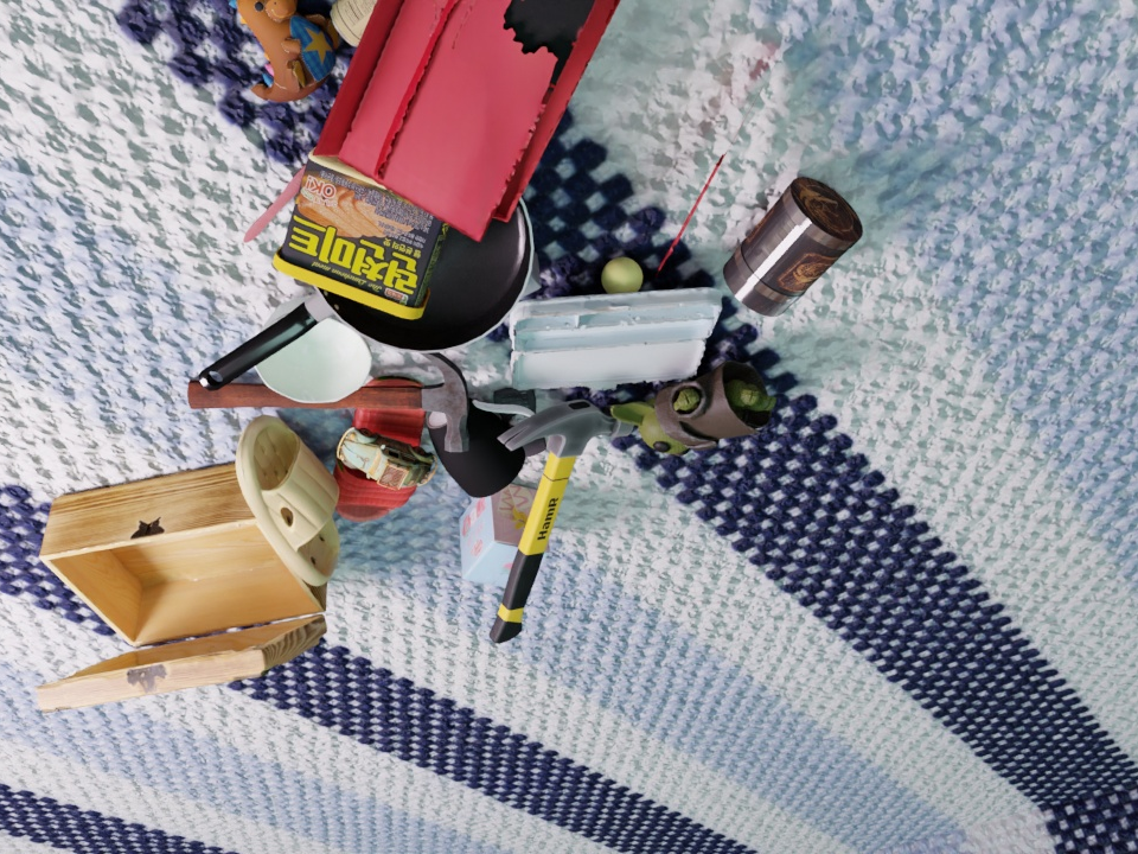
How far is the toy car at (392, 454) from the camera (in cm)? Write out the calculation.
Opposite edges: (337, 444), (431, 477)
Real size across the view: about 10.9 cm
Size in pixels = sqrt((431 - 337)^2 + (477 - 444)^2) = 100 px
Focal length: about 1090 px
Depth = focal length * real size / size in pixels = 1090 * 10.9 / 100 = 118.8 cm
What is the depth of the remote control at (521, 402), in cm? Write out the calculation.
Opposite edges: (501, 387), (542, 452)
Real size across the view: about 8.7 cm
Size in pixels = sqrt((542 - 501)^2 + (452 - 387)^2) = 77 px
Depth = focal length * real size / size in pixels = 1090 * 8.7 / 77 = 123.2 cm
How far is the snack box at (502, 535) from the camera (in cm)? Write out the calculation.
Opposite edges: (515, 483), (482, 584)
Real size across the view: about 13.2 cm
Size in pixels = sqrt((515 - 482)^2 + (584 - 483)^2) = 106 px
Depth = focal length * real size / size in pixels = 1090 * 13.2 / 106 = 135.7 cm
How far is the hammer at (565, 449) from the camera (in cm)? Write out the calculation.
Opposite edges: (614, 418), (491, 639)
Real size across the view: about 28.9 cm
Size in pixels = sqrt((614 - 491)^2 + (639 - 418)^2) = 253 px
Depth = focal length * real size / size in pixels = 1090 * 28.9 / 253 = 124.5 cm
